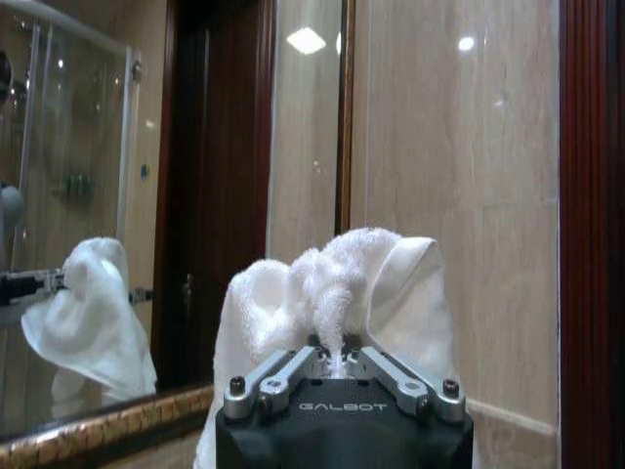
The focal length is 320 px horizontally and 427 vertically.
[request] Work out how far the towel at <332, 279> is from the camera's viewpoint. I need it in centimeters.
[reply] roughly 19.2 cm
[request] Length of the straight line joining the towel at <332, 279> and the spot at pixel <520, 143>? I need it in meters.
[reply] roughly 0.559 m
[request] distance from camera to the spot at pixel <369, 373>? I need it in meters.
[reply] roughly 0.154 m
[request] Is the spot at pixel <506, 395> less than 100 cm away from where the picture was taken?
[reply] yes
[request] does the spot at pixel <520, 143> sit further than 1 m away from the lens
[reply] no
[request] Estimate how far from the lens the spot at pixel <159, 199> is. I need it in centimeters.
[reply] roughly 144.3 cm
